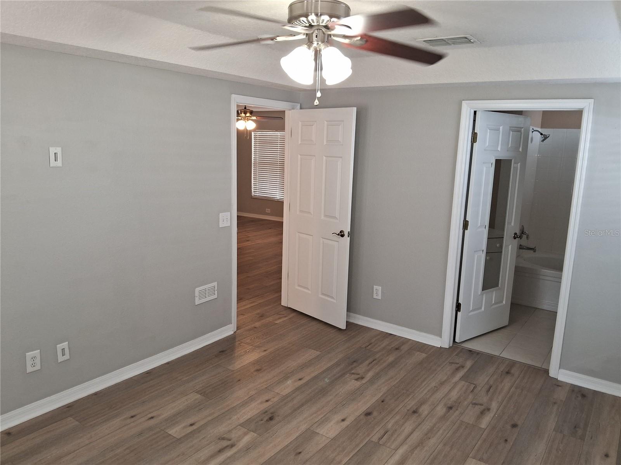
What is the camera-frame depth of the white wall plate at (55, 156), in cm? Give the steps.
Edges: (55, 147), (55, 167)
Real size parallel to the image plane ≈ 11.9 cm
Size in pixels = 167 - 147 = 20 px
Focal length ≈ 470 px
Depth = focal length * real size / size in pixels = 470 * 11.9 / 20 = 279.6 cm
